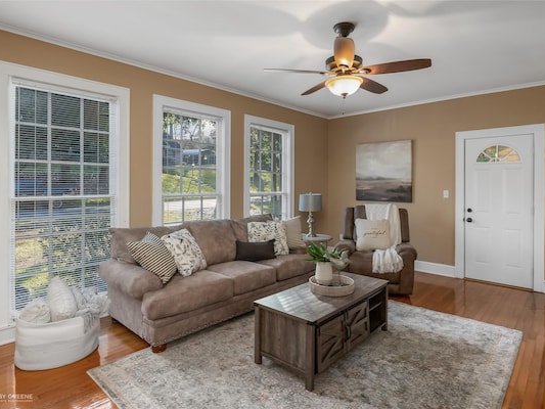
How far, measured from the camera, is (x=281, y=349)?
91.0 inches

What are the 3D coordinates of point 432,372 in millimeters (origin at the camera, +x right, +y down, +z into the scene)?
(1144, 1205, 2292)

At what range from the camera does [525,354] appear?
100 inches

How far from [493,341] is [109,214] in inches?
153

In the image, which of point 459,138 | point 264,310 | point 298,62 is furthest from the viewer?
point 459,138

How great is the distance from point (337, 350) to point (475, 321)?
177 cm

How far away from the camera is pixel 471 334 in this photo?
287cm

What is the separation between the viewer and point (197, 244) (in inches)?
137

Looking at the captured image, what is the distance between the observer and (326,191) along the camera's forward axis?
623cm

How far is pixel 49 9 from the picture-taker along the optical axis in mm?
2610

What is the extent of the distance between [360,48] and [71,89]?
281 centimetres

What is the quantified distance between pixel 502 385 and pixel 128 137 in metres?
3.92

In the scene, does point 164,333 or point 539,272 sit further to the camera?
point 539,272

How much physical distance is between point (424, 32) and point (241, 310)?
3.04m

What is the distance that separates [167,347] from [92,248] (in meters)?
1.39

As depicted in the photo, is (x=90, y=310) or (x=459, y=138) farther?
(x=459, y=138)

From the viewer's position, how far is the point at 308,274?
3999 millimetres

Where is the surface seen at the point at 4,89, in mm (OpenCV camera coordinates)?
(-2242, -966, 2863)

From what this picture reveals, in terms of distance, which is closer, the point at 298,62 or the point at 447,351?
the point at 447,351

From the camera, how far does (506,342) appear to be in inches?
107

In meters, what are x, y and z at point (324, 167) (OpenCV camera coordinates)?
(1.00, -0.71, 6.18)

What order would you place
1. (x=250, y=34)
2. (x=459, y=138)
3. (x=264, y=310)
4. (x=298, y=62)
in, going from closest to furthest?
(x=264, y=310)
(x=250, y=34)
(x=298, y=62)
(x=459, y=138)

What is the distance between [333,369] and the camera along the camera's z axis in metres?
2.35
